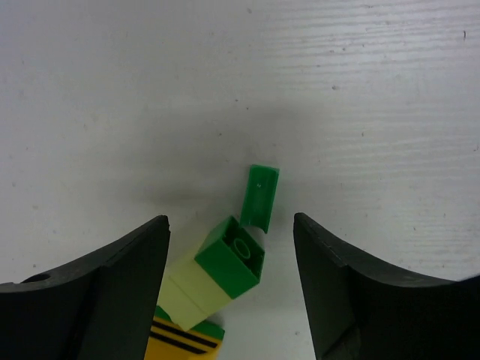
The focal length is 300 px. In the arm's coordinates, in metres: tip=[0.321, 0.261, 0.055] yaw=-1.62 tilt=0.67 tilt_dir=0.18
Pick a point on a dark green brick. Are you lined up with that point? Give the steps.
Dark green brick: at (232, 256)
Spot straight below the gripper: (236, 212)
Gap right in the picture ≈ 0.001 m
Gap up in the picture ≈ -0.019 m
Picture right, in the arm's axes = (cos(yaw), sin(yaw)) = (cos(-1.62), sin(-1.62)) = (-0.049, -0.999)
Picture up, in the arm's axes = (-sin(yaw), cos(yaw)) = (0.999, -0.049)
Move = gap right × picture right + gap up × picture up = 0.001 × (-0.049, -0.999) + (-0.019) × (0.999, -0.049) = (-0.019, 0.000) m
Target = tip + move = (0.321, 0.261) + (-0.019, 0.000) = (0.302, 0.261) m
Length of the move = √((-0.019)² + 0.000²) = 0.019 m
Lined up (within 0.02 m)? 0.019 < 0.02, so yes
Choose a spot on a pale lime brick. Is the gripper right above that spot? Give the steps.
Pale lime brick: at (191, 289)
Spot straight below the gripper: (236, 212)
Gap right in the picture ≈ -0.023 m
Gap up in the picture ≈ -0.040 m
Picture right, in the arm's axes = (cos(yaw), sin(yaw)) = (cos(-1.62), sin(-1.62)) = (-0.049, -0.999)
Picture up, in the arm's axes = (-sin(yaw), cos(yaw)) = (0.999, -0.049)
Move = gap right × picture right + gap up × picture up = -0.023 × (-0.049, -0.999) + (-0.040) × (0.999, -0.049) = (-0.039, 0.025) m
Target = tip + move = (0.321, 0.261) + (-0.039, 0.025) = (0.282, 0.286) m
Length of the move = √((-0.039)² + 0.025²) = 0.046 m
Lined up (within 0.02 m)? 0.046 ≥ 0.02, so no
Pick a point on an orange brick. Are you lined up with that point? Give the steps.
Orange brick: at (180, 343)
Spot straight below the gripper: (236, 212)
Gap right in the picture ≈ -0.035 m
Gap up in the picture ≈ -0.084 m
Picture right, in the arm's axes = (cos(yaw), sin(yaw)) = (cos(-1.62), sin(-1.62)) = (-0.049, -0.999)
Picture up, in the arm's axes = (-sin(yaw), cos(yaw)) = (0.999, -0.049)
Move = gap right × picture right + gap up × picture up = -0.035 × (-0.049, -0.999) + (-0.084) × (0.999, -0.049) = (-0.082, 0.039) m
Target = tip + move = (0.321, 0.261) + (-0.082, 0.039) = (0.239, 0.300) m
Length of the move = √((-0.082)² + 0.039²) = 0.091 m
Lined up (within 0.02 m)? 0.091 ≥ 0.02, so no
